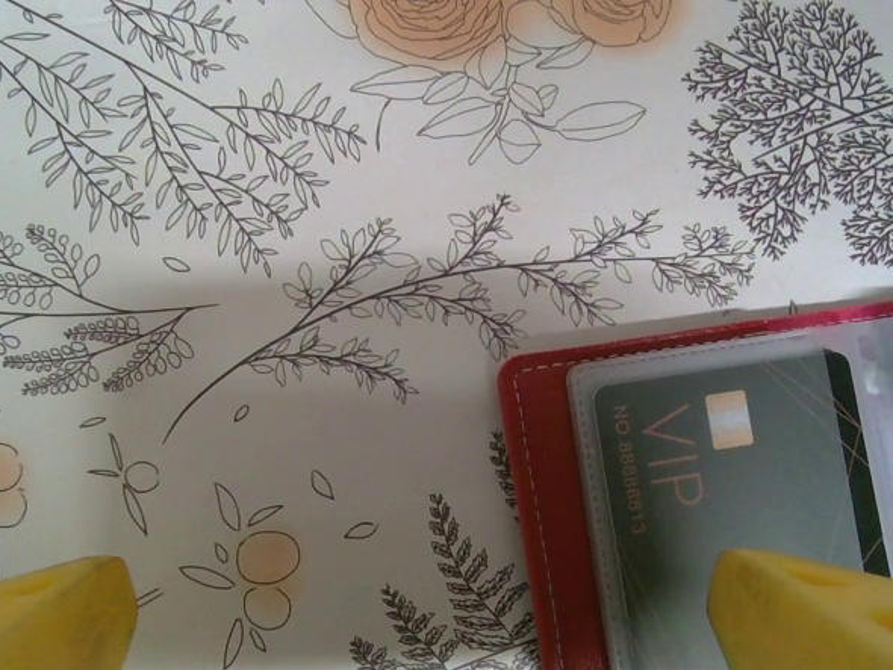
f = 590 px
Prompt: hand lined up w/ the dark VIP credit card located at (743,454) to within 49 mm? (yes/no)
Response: No.

